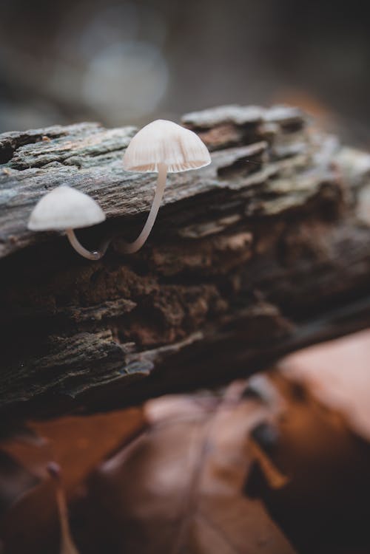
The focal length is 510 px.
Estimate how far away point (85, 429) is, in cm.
11.9
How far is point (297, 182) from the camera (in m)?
0.130
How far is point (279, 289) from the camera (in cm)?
13.1
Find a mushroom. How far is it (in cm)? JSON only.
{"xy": [162, 160], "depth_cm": 9.2}
